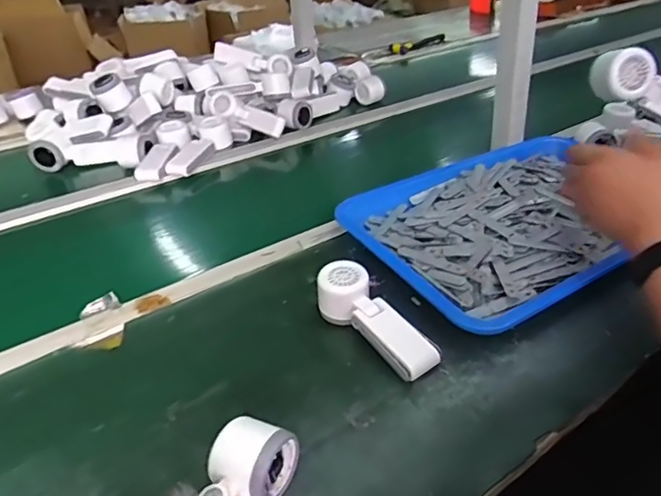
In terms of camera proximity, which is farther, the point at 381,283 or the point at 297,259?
the point at 297,259

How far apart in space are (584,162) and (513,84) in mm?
360

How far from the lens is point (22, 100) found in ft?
4.24

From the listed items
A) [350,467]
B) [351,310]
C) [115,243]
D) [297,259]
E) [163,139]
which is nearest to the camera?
[350,467]

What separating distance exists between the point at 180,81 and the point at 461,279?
866 mm

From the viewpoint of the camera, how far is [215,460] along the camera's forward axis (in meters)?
0.45

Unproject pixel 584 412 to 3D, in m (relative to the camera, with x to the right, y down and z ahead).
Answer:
(0.244, 0.158, 0.495)

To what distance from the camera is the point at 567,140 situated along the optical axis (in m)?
0.92

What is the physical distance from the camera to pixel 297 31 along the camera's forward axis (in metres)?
1.43

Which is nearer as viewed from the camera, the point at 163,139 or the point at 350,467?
the point at 350,467

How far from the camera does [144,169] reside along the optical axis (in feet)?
3.18

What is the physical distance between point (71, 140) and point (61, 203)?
6.63 inches

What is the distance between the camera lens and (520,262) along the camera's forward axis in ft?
2.14

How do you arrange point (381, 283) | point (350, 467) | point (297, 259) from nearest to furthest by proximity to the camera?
point (350, 467) < point (381, 283) < point (297, 259)

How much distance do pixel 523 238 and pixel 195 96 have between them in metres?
0.80

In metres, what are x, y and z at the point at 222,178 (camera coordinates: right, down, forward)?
(-0.206, -0.134, 1.081)

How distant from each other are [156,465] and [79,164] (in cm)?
71.3

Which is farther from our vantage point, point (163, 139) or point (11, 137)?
point (11, 137)

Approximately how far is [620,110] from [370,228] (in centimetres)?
57.8

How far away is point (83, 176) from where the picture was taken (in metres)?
1.06

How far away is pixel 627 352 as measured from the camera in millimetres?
538

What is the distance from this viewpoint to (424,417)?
508 millimetres

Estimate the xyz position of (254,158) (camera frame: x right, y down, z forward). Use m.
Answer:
(-0.148, -0.178, 1.107)
